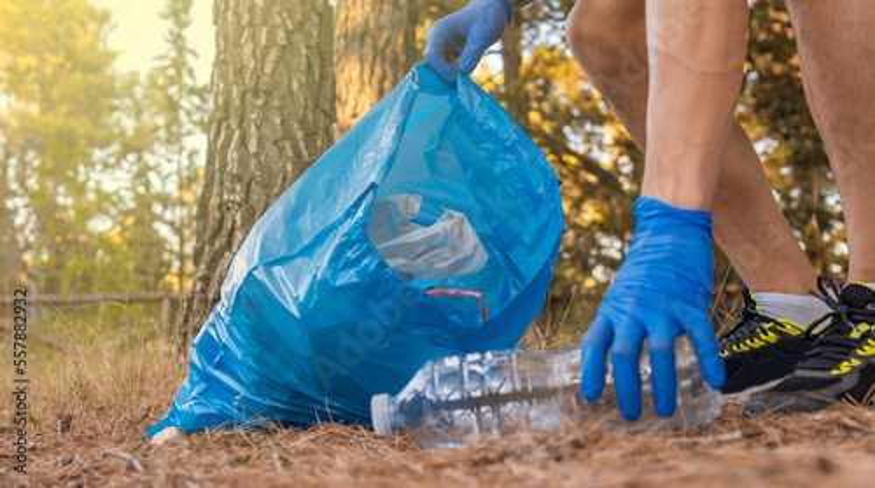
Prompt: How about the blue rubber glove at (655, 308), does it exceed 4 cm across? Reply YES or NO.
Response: YES.

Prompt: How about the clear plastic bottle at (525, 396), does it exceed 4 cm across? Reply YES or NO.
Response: YES.

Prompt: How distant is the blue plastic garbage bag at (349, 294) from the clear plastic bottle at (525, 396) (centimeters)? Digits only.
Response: 18.8

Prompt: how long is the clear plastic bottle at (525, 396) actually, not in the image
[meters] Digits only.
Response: 0.314

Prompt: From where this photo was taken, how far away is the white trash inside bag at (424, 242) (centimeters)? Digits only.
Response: 105.7

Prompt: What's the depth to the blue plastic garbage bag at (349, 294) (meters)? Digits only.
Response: 0.894

